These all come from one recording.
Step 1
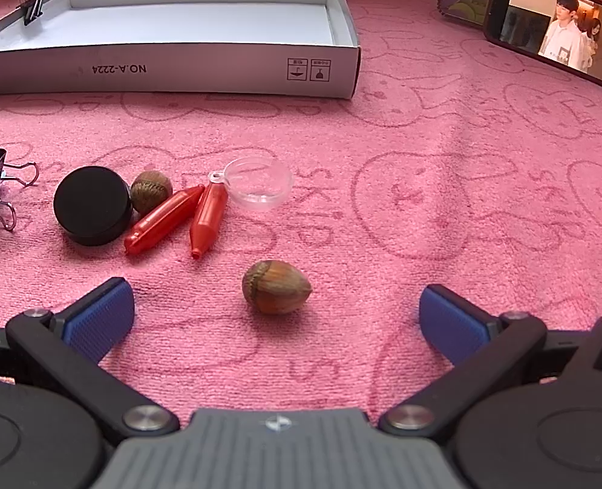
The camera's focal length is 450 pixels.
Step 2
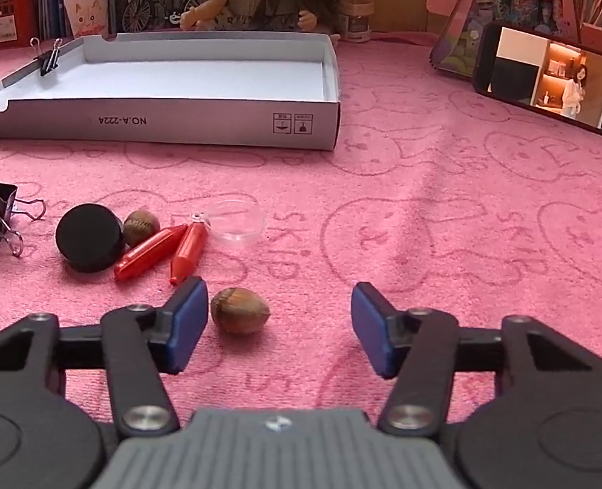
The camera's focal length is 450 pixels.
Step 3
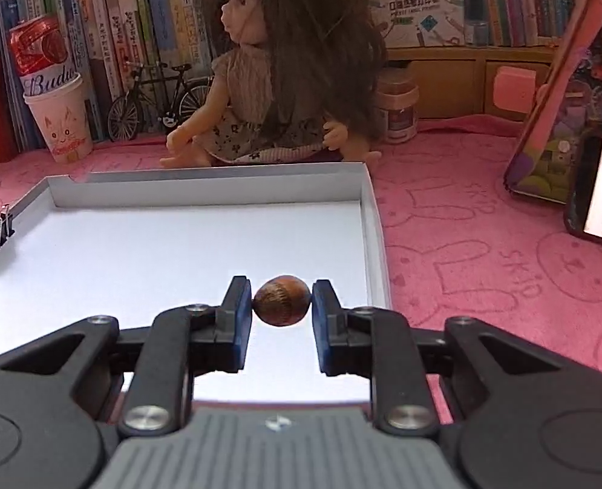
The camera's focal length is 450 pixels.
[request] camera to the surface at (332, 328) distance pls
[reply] In camera coordinates, the surface at (332, 328) has a depth of 0.100 meters.
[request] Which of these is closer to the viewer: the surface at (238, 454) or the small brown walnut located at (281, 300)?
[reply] In the comparison between the surface at (238, 454) and the small brown walnut located at (281, 300), the closer to the camera is the surface at (238, 454).
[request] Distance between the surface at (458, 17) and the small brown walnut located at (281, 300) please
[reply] Taking depth into account, the surface at (458, 17) and the small brown walnut located at (281, 300) are 0.441 meters apart.
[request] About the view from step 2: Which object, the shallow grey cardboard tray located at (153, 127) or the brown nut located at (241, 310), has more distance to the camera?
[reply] Looking at the shallow grey cardboard tray located at (153, 127) and the brown nut located at (241, 310), the one further back is the shallow grey cardboard tray.
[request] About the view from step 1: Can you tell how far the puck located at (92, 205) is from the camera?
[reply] The puck located at (92, 205) is at a depth of 0.171 meters.
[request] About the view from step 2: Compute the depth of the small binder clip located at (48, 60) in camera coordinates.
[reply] In camera coordinates, the small binder clip located at (48, 60) has a depth of 0.386 meters.
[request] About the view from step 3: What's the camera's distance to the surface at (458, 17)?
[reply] Relative to the camera, the surface at (458, 17) sits at a depth of 0.438 meters.
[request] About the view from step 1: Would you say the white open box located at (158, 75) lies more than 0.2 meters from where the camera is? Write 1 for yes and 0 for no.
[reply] 1
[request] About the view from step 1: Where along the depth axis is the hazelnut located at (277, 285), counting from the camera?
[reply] The image puts the hazelnut located at (277, 285) at a depth of 0.149 meters.
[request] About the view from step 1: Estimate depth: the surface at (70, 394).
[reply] The camera sees the surface at (70, 394) at a depth of 0.063 meters.
